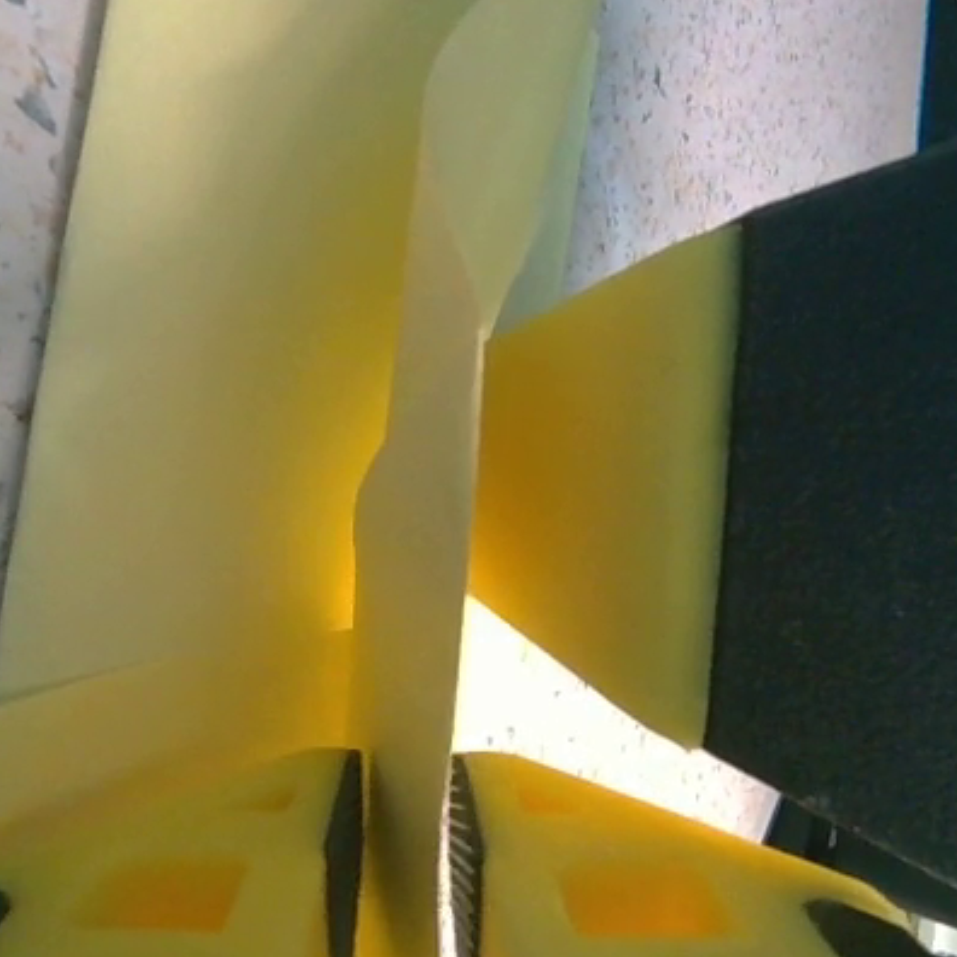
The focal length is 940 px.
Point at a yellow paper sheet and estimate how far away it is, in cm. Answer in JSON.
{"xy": [327, 170], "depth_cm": 10.1}
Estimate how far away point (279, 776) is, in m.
0.082
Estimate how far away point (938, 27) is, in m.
0.504
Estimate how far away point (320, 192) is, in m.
0.101
